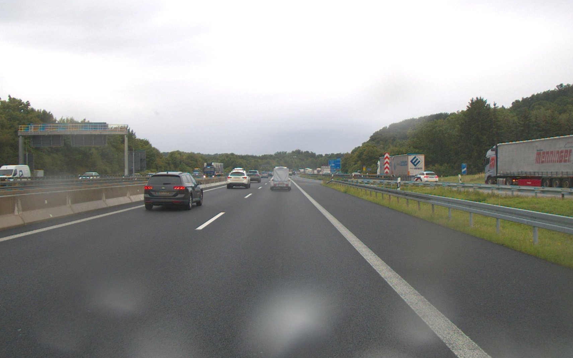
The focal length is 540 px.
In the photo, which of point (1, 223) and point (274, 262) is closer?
point (274, 262)

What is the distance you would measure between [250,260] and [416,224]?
8.37 meters

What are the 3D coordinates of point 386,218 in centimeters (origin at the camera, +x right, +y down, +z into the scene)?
(340, 127, 1831)

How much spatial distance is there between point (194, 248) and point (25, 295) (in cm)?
422

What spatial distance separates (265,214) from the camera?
775 inches

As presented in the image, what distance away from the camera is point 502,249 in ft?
36.1

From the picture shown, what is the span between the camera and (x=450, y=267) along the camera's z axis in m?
8.88

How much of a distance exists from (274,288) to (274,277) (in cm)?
77

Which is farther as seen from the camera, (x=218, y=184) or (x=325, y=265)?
(x=218, y=184)

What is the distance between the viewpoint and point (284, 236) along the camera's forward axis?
1299cm

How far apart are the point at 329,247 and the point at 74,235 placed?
6.07m

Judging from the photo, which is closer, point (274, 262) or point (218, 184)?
point (274, 262)

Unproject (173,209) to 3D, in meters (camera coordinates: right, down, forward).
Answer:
(-4.51, 1.17, 21.54)

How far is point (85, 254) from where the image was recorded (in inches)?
391

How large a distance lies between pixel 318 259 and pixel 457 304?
12.1ft

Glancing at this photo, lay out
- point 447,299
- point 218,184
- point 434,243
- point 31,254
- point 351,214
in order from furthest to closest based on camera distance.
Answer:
1. point 218,184
2. point 351,214
3. point 434,243
4. point 31,254
5. point 447,299

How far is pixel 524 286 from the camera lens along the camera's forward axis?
7493mm

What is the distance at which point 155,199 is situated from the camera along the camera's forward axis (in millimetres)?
19867

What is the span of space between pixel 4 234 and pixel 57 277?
6.46 meters

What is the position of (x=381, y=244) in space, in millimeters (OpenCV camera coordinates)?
(2059, 1349, 11676)

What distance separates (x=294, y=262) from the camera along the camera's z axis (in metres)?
9.23

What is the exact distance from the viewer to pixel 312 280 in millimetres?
7625

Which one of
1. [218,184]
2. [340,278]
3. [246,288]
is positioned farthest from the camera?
[218,184]
